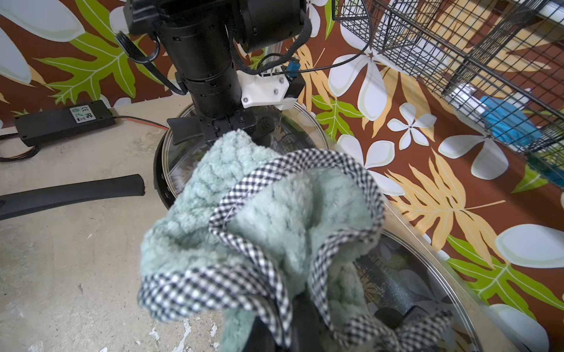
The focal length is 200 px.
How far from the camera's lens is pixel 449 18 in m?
0.334

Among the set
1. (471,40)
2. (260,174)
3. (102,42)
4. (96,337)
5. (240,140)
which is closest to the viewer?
(260,174)

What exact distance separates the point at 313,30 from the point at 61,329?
743 mm

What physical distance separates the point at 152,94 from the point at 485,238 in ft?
2.853

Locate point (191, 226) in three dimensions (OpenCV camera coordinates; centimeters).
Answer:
(-3.7, 2.0, 8.3)

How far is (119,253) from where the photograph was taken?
32.0cm

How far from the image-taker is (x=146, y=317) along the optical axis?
28.5 cm

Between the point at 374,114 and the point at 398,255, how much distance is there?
0.313m

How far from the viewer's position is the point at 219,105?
21.9cm

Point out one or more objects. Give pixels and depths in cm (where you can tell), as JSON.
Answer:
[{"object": "cloth", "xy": [268, 219], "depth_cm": 7.8}, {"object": "power brick", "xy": [64, 122], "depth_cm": 39.2}, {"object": "glass lid", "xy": [427, 274]}]

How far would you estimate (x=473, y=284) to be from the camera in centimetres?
45.3

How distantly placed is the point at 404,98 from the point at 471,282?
1.388ft

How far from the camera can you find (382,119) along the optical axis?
0.488 m

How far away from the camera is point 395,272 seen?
367mm

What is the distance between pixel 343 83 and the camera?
1.758 ft

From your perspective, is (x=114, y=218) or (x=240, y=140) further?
(x=114, y=218)

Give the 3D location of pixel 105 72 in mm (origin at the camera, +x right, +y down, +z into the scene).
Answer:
(-411, -225, 461)

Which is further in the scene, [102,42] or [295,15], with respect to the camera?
[102,42]
